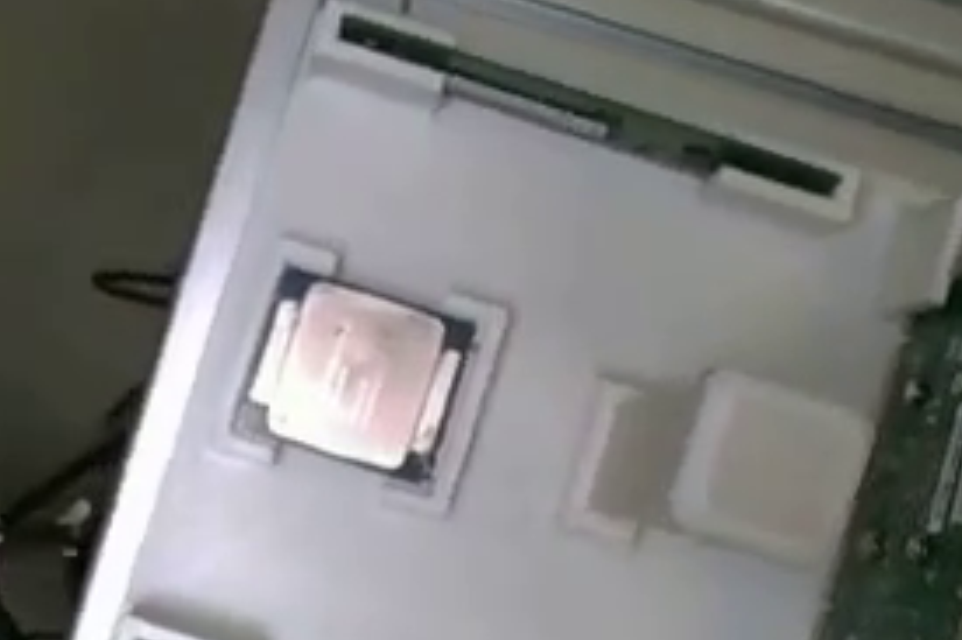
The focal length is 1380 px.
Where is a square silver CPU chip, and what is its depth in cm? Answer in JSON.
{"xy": [358, 368], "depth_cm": 35.5}
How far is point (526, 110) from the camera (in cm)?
36.3
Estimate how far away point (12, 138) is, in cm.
124.9
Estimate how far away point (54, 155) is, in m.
1.25
